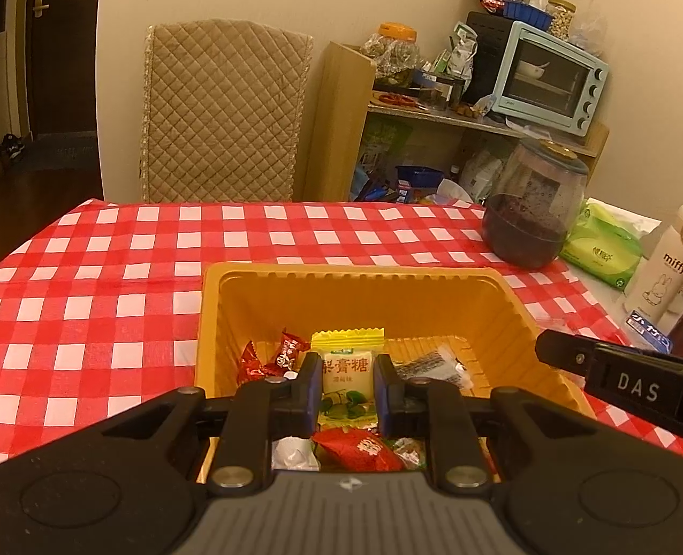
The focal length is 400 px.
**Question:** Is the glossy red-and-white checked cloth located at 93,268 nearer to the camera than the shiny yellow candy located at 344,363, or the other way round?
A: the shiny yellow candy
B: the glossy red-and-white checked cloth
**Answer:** A: the shiny yellow candy

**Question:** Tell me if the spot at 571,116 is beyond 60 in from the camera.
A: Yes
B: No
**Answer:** B: No

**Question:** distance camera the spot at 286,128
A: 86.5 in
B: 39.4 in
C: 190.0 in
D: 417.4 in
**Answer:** B: 39.4 in

